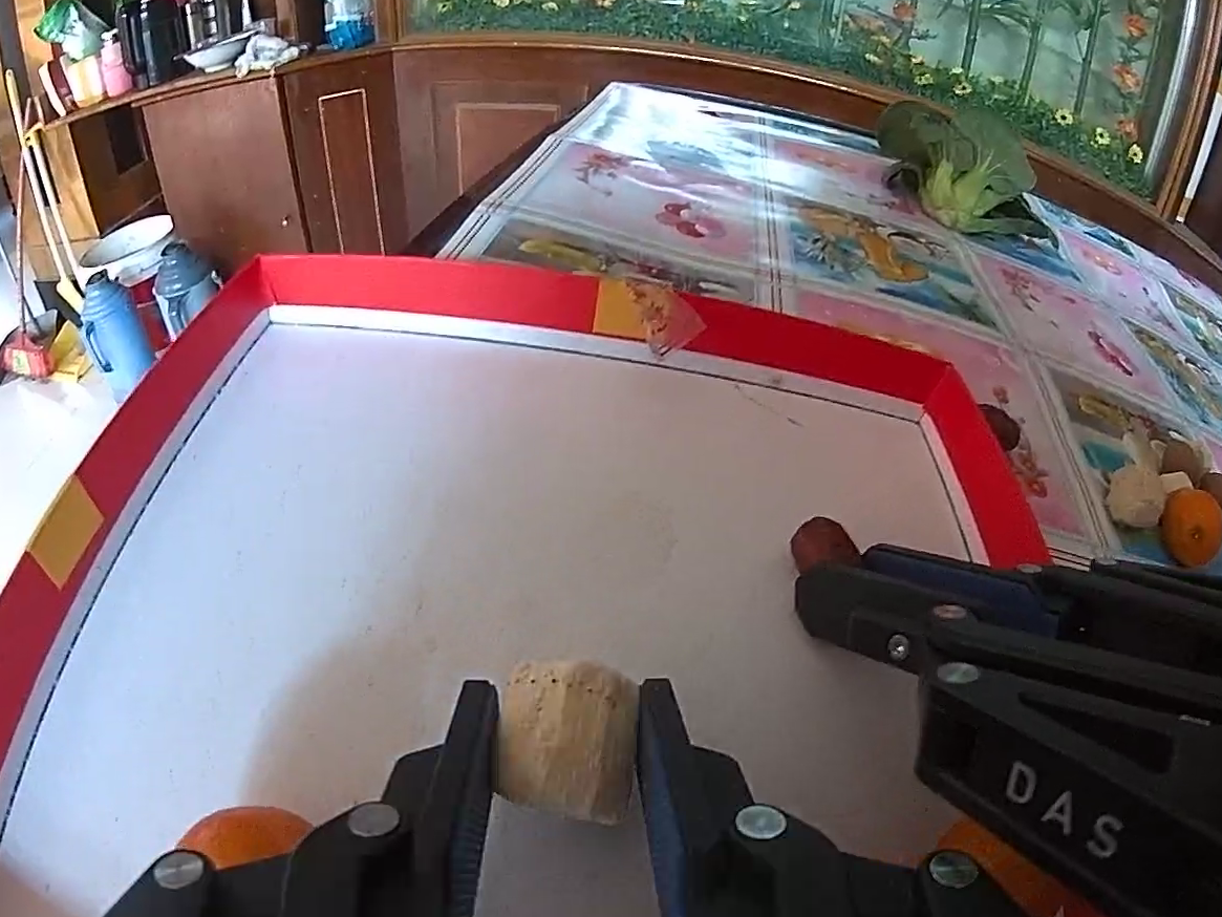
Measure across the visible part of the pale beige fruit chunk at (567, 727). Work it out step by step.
Real size ≈ 2.6 cm
Endpoints: (561, 814), (573, 661)
Apparent size = √((573 - 561)² + (814 - 661)²) = 153 px
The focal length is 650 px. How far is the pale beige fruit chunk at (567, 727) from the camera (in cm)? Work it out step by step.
Distance = focal length × real size / apparent size = 650 × 2.6 / 153 = 11.0 cm
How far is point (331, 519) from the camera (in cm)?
15.9
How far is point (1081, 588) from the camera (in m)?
0.109
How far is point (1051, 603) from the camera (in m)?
0.110
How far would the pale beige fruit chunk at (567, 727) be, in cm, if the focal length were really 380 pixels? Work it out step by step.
Distance = focal length × real size / apparent size = 380 × 2.6 / 153 = 6.5 cm
